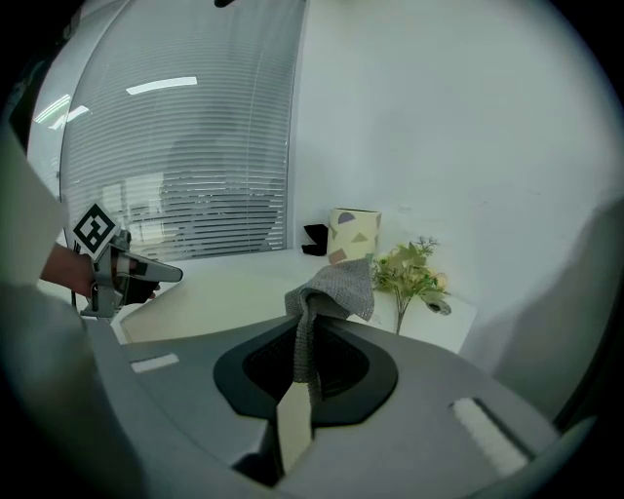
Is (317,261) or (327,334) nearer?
(327,334)

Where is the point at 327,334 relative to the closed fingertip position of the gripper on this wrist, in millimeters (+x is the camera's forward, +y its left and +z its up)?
(-29, -16, 1)

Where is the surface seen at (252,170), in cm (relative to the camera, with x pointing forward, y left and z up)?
(50.7, 22.6, 28.7)

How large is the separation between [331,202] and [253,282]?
0.467 m

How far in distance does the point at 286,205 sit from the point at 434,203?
0.512 meters

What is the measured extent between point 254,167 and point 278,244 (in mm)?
332

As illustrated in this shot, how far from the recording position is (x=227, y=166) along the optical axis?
1.525 feet

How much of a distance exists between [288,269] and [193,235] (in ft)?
1.312

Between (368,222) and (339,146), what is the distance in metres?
0.408

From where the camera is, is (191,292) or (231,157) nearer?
(191,292)

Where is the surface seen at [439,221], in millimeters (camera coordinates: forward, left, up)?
(331, -356, 64)

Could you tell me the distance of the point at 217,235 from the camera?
524mm

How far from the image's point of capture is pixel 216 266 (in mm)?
441

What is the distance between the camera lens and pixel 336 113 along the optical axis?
522 millimetres

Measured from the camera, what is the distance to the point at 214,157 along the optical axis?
0.433 m

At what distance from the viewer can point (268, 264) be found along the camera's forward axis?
18.83 inches

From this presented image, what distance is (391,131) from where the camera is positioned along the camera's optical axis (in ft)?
1.308

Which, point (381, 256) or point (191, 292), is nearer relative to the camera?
point (191, 292)

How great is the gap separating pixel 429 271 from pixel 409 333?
0.167 m

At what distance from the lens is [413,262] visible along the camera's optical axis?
288mm

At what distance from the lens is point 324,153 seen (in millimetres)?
561

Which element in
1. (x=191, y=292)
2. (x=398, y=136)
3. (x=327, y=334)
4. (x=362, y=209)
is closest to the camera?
(x=327, y=334)

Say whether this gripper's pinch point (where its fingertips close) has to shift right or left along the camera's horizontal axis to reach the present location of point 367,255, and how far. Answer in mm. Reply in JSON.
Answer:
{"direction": "right", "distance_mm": 184}

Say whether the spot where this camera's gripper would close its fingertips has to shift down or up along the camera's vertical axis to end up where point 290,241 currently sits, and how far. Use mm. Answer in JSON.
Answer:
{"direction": "up", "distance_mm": 68}

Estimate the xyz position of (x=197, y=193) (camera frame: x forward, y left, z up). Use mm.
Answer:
(447, 418, 189)

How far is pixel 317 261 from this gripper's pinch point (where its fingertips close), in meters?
0.407

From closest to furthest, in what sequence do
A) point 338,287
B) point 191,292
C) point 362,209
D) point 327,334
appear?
point 327,334
point 338,287
point 191,292
point 362,209
